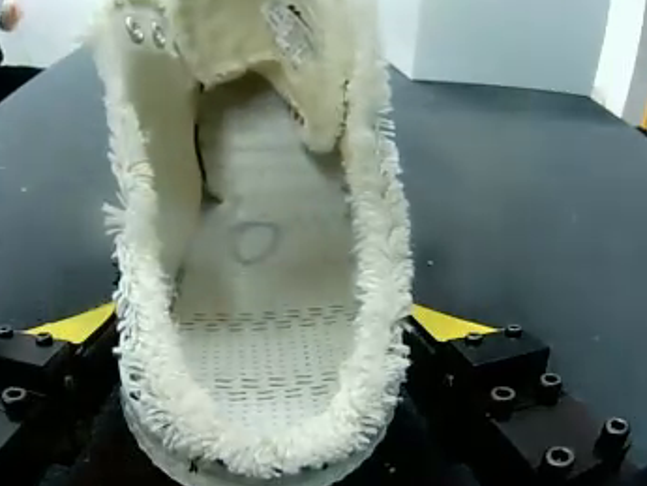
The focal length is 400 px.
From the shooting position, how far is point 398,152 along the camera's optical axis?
0.778 feet

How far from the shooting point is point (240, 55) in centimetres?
13.7

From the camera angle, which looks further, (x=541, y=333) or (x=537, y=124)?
(x=537, y=124)

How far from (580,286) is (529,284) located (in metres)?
0.030

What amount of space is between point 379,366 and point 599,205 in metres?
0.215

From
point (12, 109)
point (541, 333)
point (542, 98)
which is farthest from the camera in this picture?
point (542, 98)

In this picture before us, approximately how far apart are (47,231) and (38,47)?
65.98 inches

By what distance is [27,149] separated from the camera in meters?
0.201

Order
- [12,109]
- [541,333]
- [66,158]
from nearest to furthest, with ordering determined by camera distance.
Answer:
[541,333]
[66,158]
[12,109]

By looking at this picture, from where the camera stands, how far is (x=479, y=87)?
368 mm

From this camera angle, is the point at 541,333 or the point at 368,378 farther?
the point at 541,333

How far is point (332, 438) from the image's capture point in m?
0.071

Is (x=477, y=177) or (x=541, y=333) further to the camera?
(x=477, y=177)

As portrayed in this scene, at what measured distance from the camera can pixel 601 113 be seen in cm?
36.7

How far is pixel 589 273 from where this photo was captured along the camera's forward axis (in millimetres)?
163

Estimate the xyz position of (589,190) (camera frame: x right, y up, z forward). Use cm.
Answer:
(18.3, 2.5, 22.4)

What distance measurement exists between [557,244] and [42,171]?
0.931 feet

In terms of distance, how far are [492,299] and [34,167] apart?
0.248 metres

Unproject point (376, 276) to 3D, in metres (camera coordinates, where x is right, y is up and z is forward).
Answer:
(0.012, -0.008, 0.093)

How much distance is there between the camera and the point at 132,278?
84 millimetres

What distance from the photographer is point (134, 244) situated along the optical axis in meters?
0.087

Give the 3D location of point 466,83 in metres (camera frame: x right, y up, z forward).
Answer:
(0.155, 0.159, 0.374)

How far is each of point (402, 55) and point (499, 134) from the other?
0.157 m
